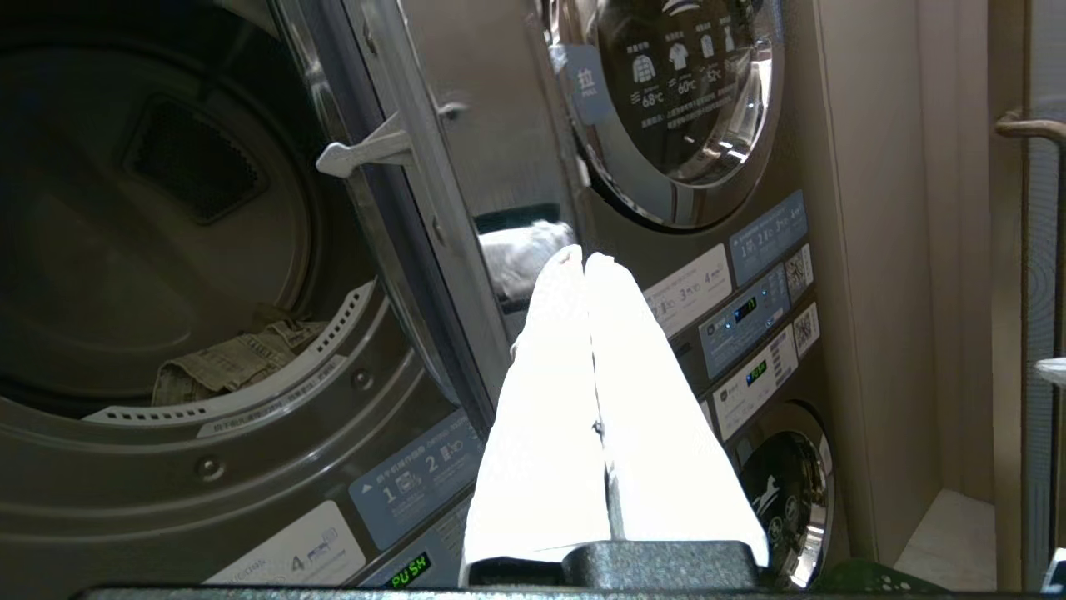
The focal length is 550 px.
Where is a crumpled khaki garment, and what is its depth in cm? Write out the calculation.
Pixel: (224, 367)
Edge pixels: (231, 339), (248, 386)
Span in pixels = sqrt((248 - 231)^2 + (386 - 339)^2) = 50 px
Actual span ≈ 5.1 cm
Depth = focal length * actual span / span in pixels = 550 * 5.1 / 50 = 56.1 cm
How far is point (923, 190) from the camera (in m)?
1.353
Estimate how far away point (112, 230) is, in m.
0.477
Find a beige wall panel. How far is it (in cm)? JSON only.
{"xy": [882, 251], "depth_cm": 126.8}
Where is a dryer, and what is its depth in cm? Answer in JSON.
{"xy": [125, 217], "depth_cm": 48.2}
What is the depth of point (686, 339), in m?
0.887
